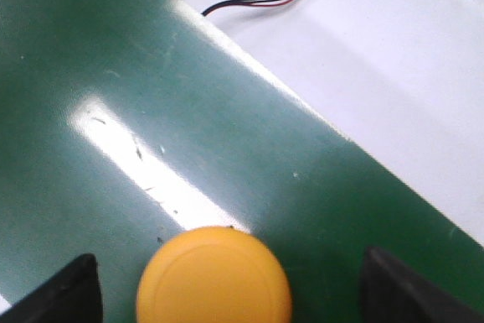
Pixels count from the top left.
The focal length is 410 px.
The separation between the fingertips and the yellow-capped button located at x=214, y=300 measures 0.010 m.
